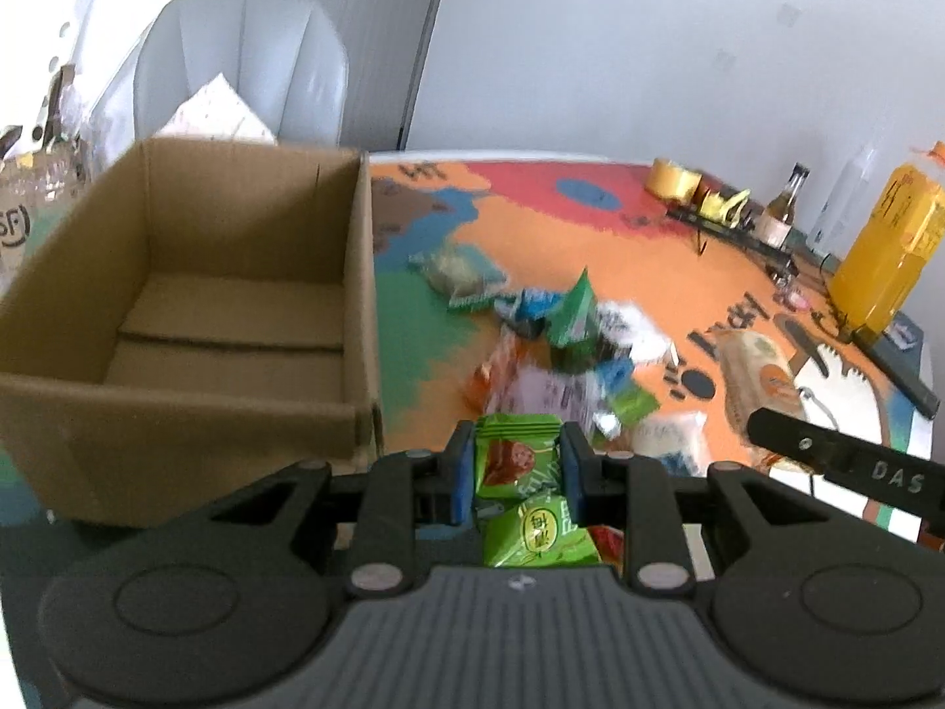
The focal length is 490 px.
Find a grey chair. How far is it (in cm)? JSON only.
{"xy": [243, 75], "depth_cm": 82.5}
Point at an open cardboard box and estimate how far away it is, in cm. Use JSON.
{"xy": [197, 299], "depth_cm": 26.7}
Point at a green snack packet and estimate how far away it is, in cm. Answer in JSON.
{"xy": [516, 459], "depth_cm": 13.9}
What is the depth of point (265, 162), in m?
0.258
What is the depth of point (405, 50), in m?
1.816
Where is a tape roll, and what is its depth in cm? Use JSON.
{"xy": [672, 180], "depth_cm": 70.0}
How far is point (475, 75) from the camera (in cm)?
164.8
